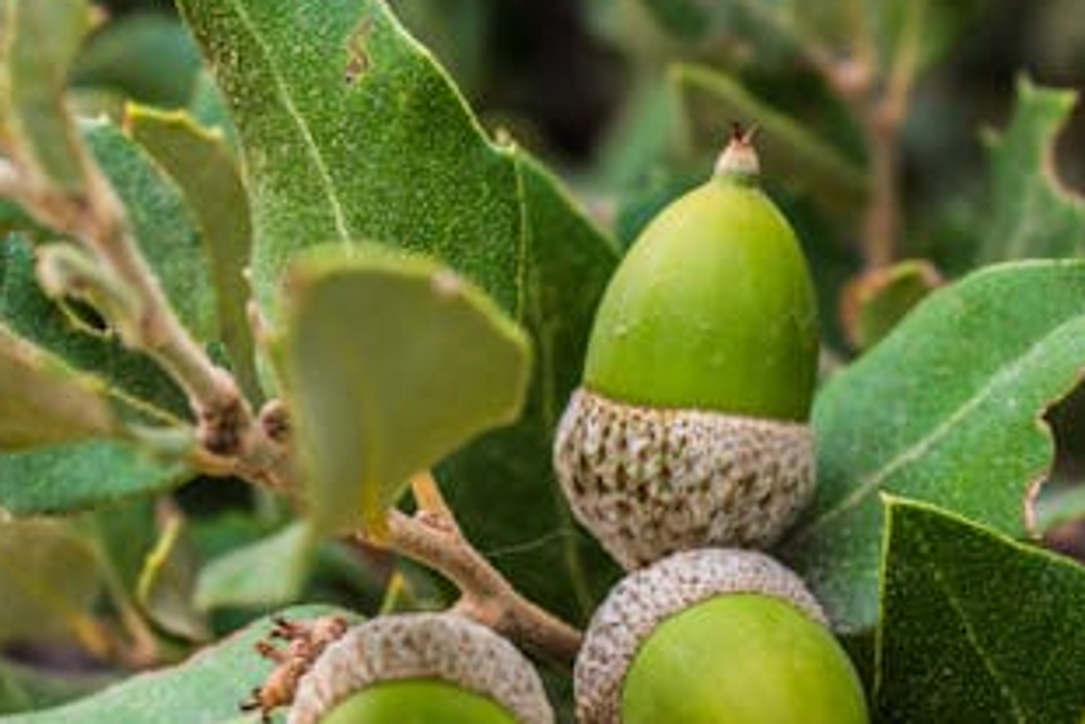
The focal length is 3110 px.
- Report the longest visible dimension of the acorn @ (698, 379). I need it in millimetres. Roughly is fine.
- About 27 millimetres.
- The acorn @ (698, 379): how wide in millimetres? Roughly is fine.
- About 14 millimetres.
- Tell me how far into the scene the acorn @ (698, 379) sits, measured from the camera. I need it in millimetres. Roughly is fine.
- About 193 millimetres.
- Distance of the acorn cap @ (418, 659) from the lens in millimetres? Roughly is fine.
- About 181 millimetres.
